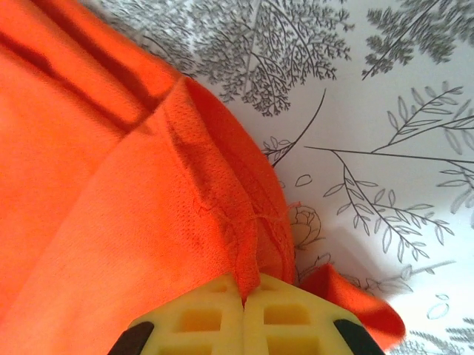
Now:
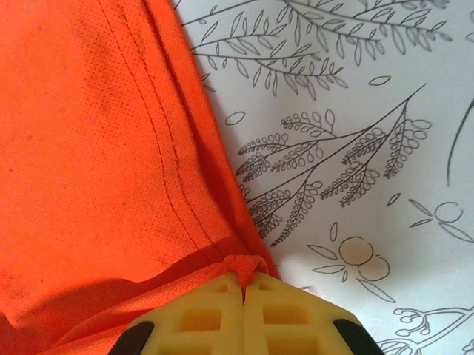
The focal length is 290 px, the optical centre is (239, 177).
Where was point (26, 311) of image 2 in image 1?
out of view
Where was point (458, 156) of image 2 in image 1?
out of view
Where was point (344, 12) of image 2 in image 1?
out of view
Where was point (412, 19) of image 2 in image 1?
out of view
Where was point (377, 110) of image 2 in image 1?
out of view
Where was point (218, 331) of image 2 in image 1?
on the gripper
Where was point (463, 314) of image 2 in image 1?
out of view
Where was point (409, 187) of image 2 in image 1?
out of view
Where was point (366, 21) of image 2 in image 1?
out of view
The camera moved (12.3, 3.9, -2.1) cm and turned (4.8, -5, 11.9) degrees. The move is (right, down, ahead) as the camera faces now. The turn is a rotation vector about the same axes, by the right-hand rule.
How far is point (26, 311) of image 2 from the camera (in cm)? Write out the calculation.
In image 1: out of view, so can't triangulate
Depth by eye ≈ 15.2 cm
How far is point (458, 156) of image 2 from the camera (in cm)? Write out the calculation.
In image 1: out of view, so can't triangulate
Depth by eye ≈ 8.1 cm
